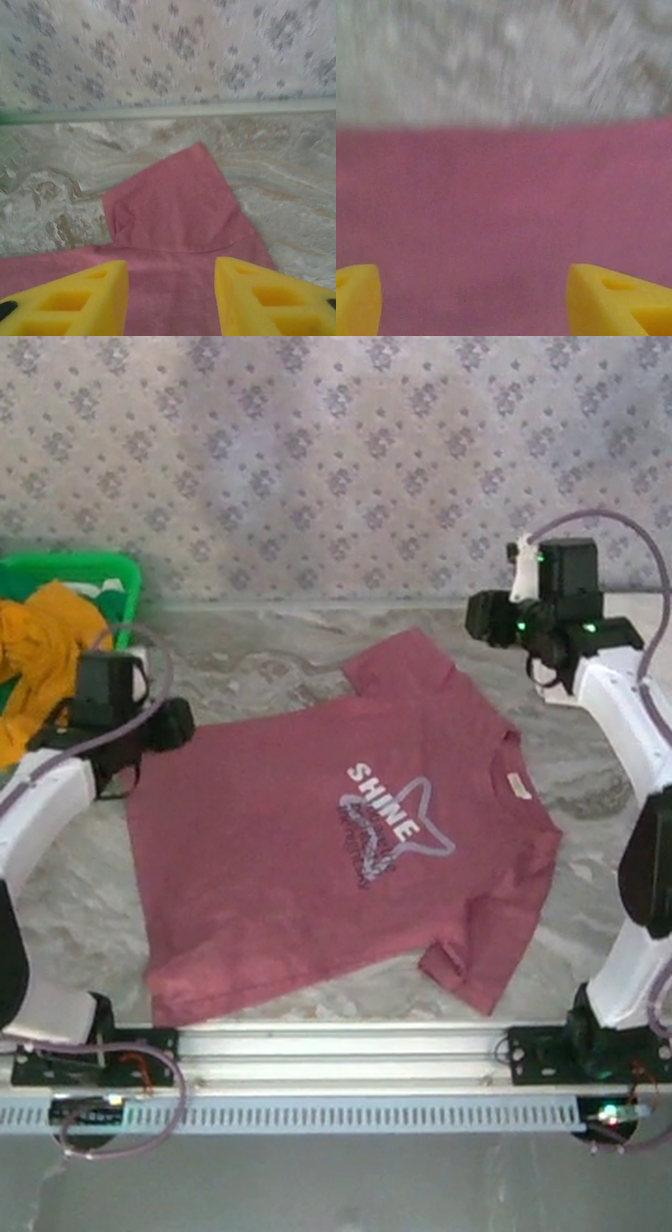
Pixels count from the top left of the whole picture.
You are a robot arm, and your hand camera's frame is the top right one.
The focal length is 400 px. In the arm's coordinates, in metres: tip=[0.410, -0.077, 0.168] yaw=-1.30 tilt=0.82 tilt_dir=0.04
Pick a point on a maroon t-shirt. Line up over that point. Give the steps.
Maroon t-shirt: at (471, 229)
Going straight down, the gripper lands at: (410, 283)
Error right in the image ≈ 0.037 m
Error up in the image ≈ 0.031 m
Image right, in the arm's axes = (cos(yaw), sin(yaw)) = (cos(-1.30), sin(-1.30)) = (0.267, -0.964)
Image up, in the arm's axes = (-sin(yaw), cos(yaw)) = (0.964, 0.267)
Move = error right * image right + error up * image up = 0.037 * (0.267, -0.964) + 0.031 * (0.964, 0.267) = (0.040, -0.027) m
Target = tip + move = (0.410, -0.077) + (0.040, -0.027) = (0.450, -0.104) m
Distance to move = sqrt(0.040^2 + (-0.027)^2) = 0.048 m
Lined up before moving (within 0.02 m)? 0.048 >= 0.02, so no
